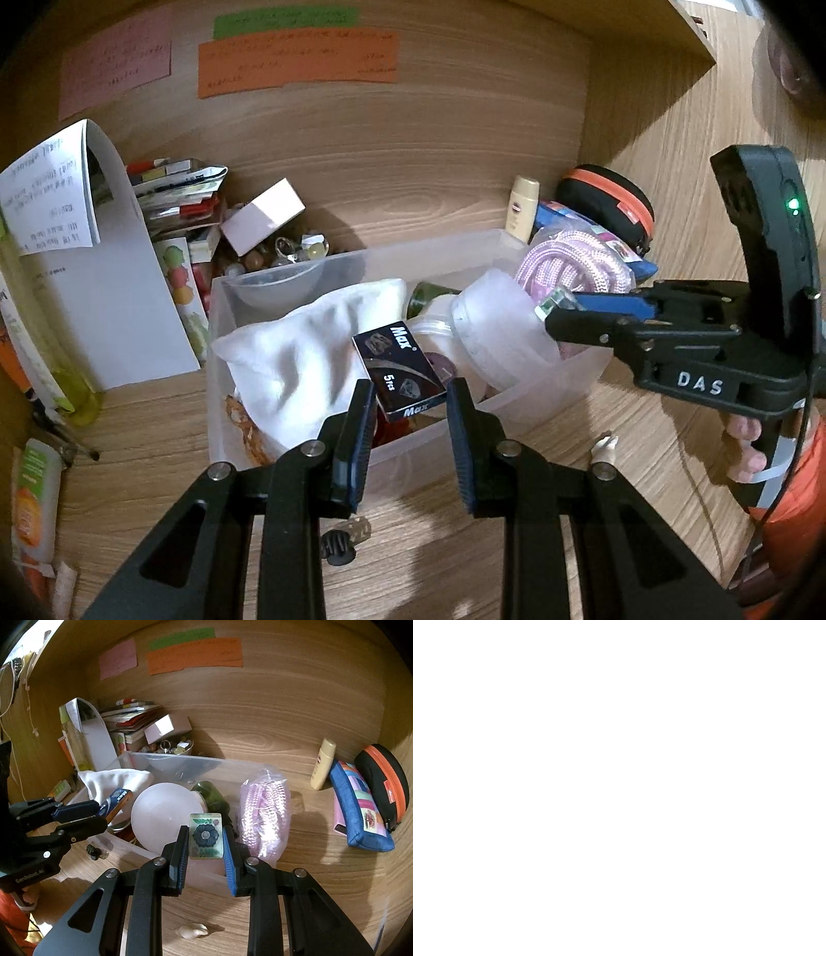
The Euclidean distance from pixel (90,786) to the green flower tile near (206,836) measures 6.3 in.
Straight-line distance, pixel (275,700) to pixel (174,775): 9.1 in.
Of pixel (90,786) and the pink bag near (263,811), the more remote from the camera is pixel (90,786).
